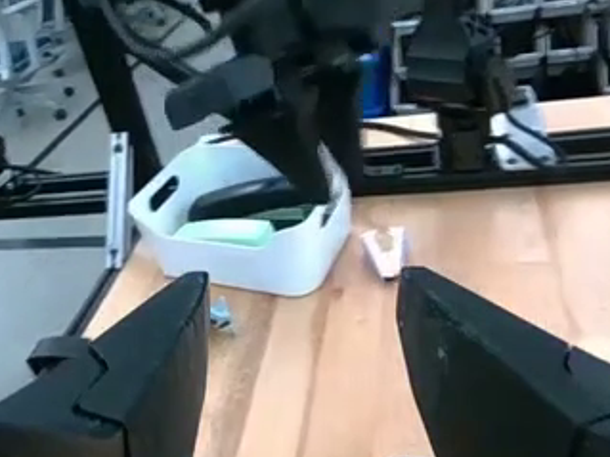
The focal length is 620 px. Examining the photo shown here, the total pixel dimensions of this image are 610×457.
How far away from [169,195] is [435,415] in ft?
1.916

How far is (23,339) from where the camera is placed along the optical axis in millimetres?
1942

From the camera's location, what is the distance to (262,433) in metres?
0.456

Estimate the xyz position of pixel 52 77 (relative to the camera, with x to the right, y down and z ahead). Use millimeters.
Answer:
(-1535, -916, 3560)

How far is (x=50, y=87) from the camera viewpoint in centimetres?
351.2

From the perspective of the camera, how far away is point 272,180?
630 mm

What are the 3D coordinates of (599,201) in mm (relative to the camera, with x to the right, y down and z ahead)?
(277, -27, 614)

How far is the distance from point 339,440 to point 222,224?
23.7 centimetres

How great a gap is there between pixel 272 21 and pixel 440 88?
0.961 ft

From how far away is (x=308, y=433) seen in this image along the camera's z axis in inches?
17.72

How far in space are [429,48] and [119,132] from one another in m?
0.347

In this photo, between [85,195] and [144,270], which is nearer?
[144,270]

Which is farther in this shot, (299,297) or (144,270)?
(144,270)

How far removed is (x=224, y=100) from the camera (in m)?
0.300

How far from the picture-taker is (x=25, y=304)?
2087 mm

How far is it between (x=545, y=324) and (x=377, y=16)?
0.289 metres

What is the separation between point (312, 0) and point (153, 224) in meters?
0.333

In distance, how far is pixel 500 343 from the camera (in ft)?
0.260

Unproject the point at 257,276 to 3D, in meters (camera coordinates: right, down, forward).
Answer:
(-0.045, 0.043, 0.569)

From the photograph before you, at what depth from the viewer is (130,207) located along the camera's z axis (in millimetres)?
601

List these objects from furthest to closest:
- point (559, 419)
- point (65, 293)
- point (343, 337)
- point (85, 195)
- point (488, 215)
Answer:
point (65, 293), point (85, 195), point (488, 215), point (343, 337), point (559, 419)

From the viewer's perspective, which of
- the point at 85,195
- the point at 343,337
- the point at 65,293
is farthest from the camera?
the point at 65,293
